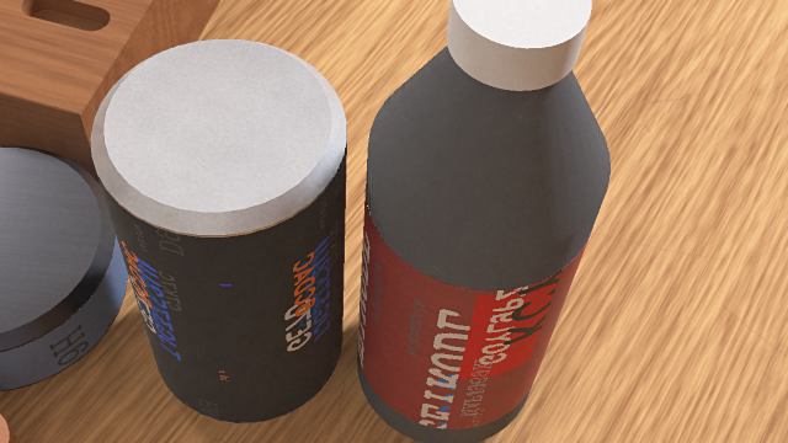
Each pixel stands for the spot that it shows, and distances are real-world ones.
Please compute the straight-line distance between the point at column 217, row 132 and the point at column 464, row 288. 7.5 cm
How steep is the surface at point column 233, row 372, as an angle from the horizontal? 90 deg
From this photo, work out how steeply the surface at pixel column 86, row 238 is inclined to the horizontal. 0 deg
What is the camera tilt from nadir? 35 deg
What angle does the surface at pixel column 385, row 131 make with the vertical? 28 deg
